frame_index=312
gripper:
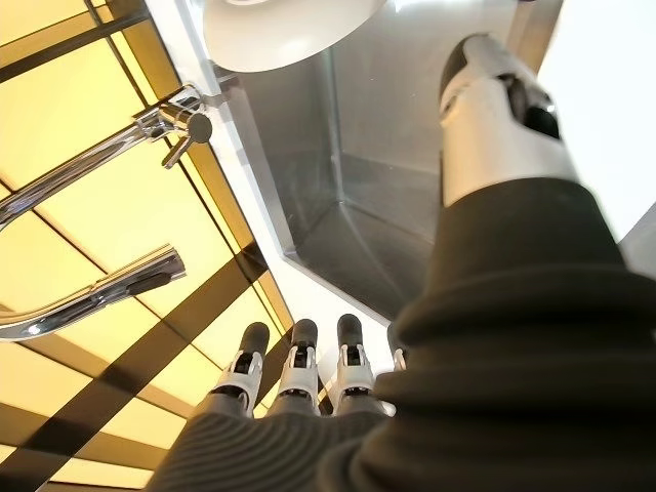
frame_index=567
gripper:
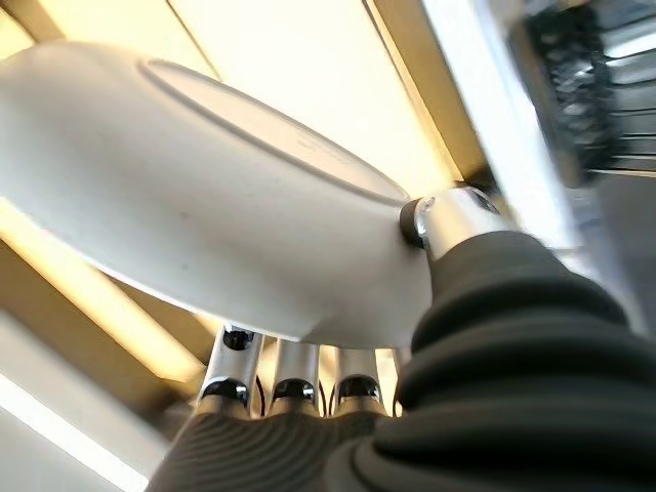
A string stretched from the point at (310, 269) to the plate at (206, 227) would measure 2.8 centimetres.
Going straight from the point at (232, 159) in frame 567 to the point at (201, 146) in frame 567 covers 0.8 centimetres.
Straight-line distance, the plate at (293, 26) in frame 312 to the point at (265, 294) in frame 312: 72.7 centimetres.
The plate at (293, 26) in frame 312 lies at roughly 21.8 centimetres from the camera.
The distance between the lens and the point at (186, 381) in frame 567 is 58.5 centimetres.
